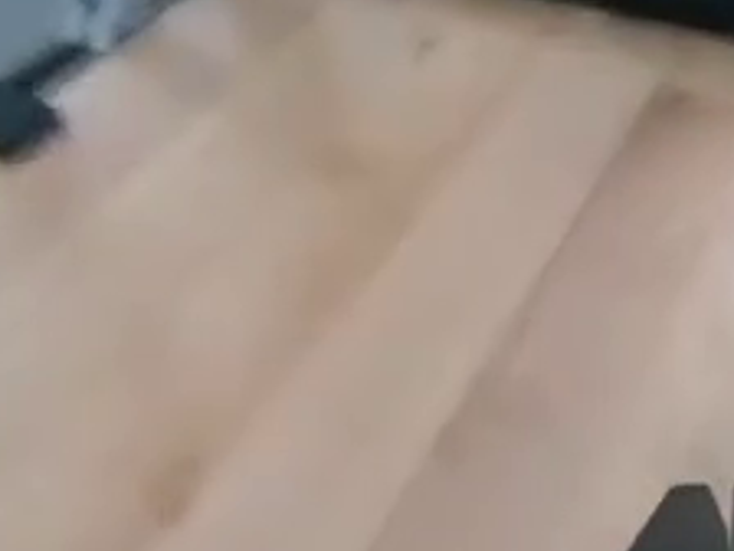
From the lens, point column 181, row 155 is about 38.6 centimeters away.
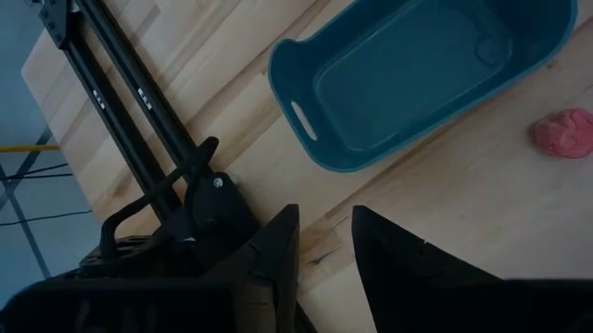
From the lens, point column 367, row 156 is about 22.7 centimeters away.
